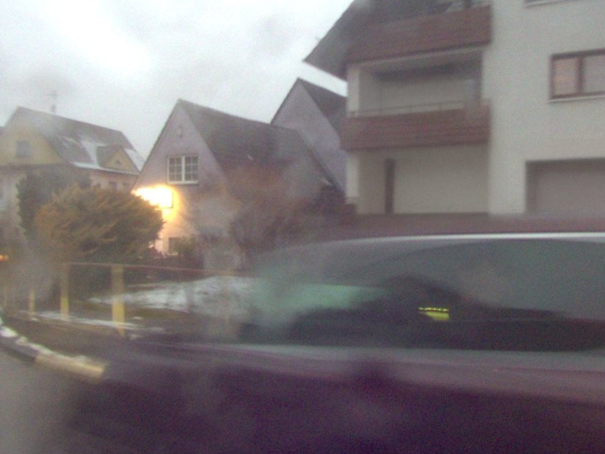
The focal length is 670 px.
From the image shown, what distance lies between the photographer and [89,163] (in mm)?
48148

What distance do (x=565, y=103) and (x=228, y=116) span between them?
15.9m

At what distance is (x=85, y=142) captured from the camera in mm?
50885

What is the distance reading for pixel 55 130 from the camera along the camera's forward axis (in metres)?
48.3

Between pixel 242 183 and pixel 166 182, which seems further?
pixel 166 182

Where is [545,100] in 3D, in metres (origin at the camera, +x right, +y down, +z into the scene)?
(6.80, -3.45, 19.40)

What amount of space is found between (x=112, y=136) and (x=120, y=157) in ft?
19.8

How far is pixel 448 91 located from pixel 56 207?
12842 millimetres

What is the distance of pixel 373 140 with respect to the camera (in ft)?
76.0

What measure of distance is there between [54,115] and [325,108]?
23424 mm

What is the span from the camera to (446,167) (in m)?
22.4

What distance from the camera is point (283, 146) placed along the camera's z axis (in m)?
33.7

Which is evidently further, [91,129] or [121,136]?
[121,136]

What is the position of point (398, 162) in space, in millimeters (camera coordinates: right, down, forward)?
(3182, -2113, 22802)

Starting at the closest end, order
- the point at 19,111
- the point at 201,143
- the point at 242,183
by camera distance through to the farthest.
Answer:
the point at 242,183 → the point at 201,143 → the point at 19,111

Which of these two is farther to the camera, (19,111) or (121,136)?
(121,136)

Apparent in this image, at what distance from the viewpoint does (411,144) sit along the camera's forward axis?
21068 mm

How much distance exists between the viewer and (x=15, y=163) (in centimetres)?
4668

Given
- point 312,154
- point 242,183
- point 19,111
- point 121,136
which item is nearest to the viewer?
point 242,183

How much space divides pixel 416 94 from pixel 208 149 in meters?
8.55

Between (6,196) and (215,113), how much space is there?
24.7 m

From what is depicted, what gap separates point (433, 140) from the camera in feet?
67.3

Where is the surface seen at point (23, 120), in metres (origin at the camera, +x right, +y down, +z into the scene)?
(-19.76, -7.35, 46.53)
